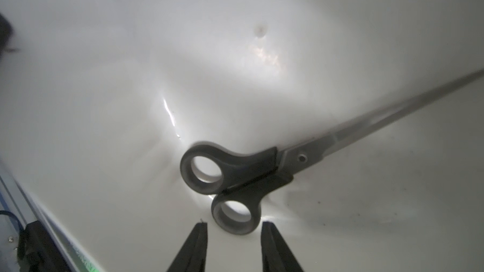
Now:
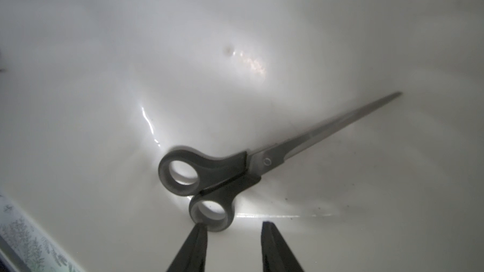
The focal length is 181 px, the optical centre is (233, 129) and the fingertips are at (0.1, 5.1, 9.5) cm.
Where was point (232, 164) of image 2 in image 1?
[260, 161]
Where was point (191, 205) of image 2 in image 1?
[214, 205]
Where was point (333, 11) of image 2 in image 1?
out of view
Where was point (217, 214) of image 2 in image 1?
[242, 216]
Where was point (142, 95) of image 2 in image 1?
[163, 84]
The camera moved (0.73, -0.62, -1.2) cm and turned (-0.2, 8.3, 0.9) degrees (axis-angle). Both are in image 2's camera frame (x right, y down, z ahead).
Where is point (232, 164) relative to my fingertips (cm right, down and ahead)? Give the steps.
Same point in image 1: (260, 161)
Lens distortion: small
Corrected for the turn = (260, 161) rotated by (0.2, -8.3, -0.9) degrees = (234, 160)
Shift in y = 160 − 164 = -4 px, too small to triangulate
Depth by eye ≈ 11.6 cm
Right of the camera = (x − centre x) × depth / focal length = (232 − 233) × 11.6 / 181 = -0.1 cm
Down from the camera = (y − centre y) × depth / focal length = (164 − 129) × 11.6 / 181 = 2.2 cm
Offset = (right, down, depth) − fingertips = (-0.1, 2.2, 11.6) − (0.1, 5.1, 9.5) = (-0.2, -2.9, 2.1) cm
Is that point where the fingertips would close? no
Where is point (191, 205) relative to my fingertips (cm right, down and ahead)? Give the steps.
Same point in image 1: (214, 205)
Lens distortion: small
Corrected for the turn = (214, 205) rotated by (0.2, -8.3, -0.9) degrees = (188, 207)
Shift in x = 188 − 191 = -3 px, too small to triangulate
Depth by eye ≈ 13.4 cm
Right of the camera ≈ -3.1 cm
Down from the camera ≈ 5.2 cm
Offset = (right, down, depth) − fingertips = (-3.1, 5.2, 13.4) − (0.1, 5.1, 9.5) = (-3.2, 0.1, 3.9) cm
Is that point where the fingertips would close? no
